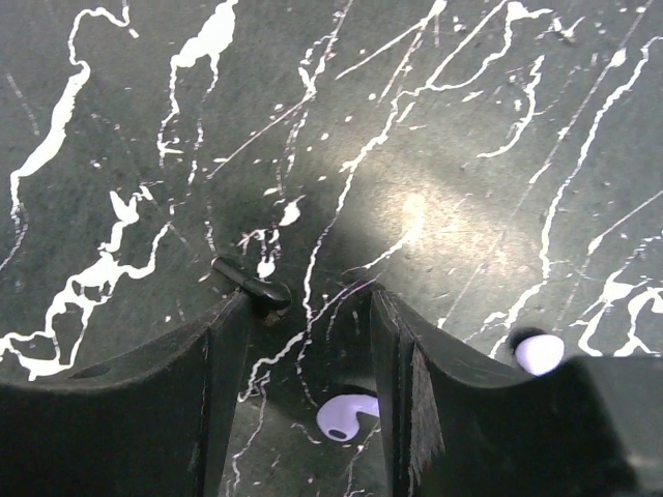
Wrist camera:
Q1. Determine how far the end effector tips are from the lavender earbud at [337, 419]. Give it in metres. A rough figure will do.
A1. ~0.05 metres

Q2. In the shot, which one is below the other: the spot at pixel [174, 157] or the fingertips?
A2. the fingertips

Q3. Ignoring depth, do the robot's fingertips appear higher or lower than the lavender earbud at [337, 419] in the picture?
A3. higher

